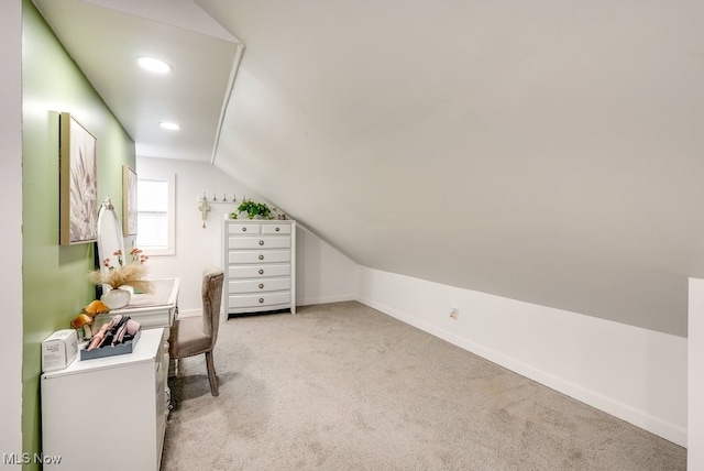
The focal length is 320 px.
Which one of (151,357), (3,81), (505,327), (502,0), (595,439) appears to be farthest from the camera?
(505,327)

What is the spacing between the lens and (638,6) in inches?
28.2

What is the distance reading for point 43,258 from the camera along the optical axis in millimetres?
1427

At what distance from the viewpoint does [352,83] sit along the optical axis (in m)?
1.41

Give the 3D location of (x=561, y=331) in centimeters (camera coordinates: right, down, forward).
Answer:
(161, 74, 248)

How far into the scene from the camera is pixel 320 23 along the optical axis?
3.96ft

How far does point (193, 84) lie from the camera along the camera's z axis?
6.66 feet

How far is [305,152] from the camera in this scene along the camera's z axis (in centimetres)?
242

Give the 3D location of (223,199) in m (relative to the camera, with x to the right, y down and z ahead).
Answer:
(-1.87, -0.52, 4.71)

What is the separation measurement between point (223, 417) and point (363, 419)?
917mm

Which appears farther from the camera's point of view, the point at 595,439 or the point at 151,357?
the point at 595,439

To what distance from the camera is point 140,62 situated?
178 centimetres

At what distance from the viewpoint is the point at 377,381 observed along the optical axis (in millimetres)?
2625

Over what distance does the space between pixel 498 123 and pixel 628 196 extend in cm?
57

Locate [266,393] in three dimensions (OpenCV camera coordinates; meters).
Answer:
(-0.64, 1.18, 2.42)

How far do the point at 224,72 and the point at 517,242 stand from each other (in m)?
2.02

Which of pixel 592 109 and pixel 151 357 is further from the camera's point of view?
pixel 151 357

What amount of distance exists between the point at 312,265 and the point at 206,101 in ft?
10.9

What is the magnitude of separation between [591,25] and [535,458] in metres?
2.01

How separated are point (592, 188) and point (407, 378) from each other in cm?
202

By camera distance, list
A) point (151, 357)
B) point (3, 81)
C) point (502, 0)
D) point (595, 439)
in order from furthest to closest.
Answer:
point (595, 439), point (151, 357), point (3, 81), point (502, 0)

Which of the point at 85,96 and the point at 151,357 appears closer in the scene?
the point at 151,357

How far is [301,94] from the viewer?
1716mm
